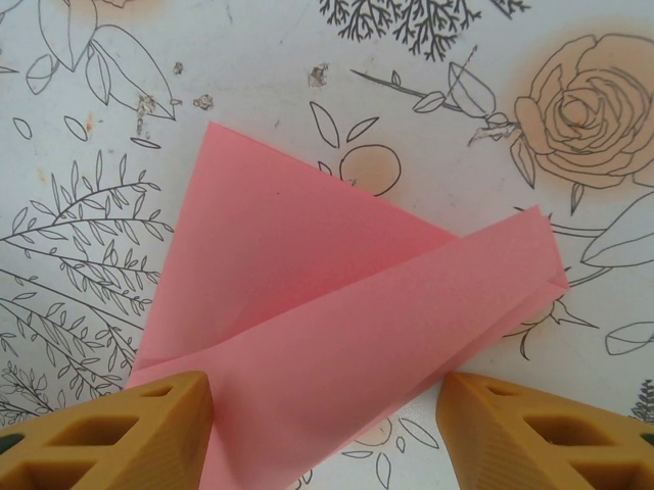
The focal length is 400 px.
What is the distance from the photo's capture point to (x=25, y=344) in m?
0.117

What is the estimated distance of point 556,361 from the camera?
84 millimetres

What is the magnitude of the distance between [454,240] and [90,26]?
0.303 feet

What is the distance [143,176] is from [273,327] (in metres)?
0.047

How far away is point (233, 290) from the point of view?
3.73 inches

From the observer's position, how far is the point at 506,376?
0.087m

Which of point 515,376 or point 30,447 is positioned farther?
point 515,376

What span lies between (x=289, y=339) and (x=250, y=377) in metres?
0.014

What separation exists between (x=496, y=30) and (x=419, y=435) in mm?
88

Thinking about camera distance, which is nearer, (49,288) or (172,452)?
(172,452)

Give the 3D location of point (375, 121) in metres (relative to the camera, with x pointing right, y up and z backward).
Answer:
(0.010, 0.025, -0.081)

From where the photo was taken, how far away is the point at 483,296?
0.263 ft

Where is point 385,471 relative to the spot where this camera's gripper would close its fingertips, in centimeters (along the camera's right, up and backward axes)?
(1.4, -2.2, -0.6)

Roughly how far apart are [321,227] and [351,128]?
0.070ft

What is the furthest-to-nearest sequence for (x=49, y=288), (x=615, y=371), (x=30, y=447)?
(x=49, y=288) > (x=615, y=371) > (x=30, y=447)

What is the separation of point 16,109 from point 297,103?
0.072 meters

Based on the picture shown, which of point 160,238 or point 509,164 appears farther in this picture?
point 160,238

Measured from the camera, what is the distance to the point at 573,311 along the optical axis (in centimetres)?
8.1

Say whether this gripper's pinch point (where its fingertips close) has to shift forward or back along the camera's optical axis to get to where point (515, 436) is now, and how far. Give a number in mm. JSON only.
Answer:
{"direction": "back", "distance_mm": 30}

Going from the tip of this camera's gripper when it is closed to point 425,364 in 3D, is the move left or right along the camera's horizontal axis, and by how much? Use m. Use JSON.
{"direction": "right", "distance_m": 0.020}

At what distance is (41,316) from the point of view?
0.113 metres

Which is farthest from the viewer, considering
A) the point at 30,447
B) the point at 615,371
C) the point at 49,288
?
the point at 49,288

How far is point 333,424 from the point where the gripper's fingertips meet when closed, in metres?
0.008

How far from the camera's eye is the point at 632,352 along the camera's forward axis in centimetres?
8.0

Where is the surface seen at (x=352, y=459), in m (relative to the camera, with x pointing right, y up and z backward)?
(0.006, -0.054, -0.101)

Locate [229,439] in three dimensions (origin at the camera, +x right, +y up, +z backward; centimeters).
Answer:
(-2.5, -4.9, -10.0)

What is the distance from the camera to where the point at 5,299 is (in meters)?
0.114
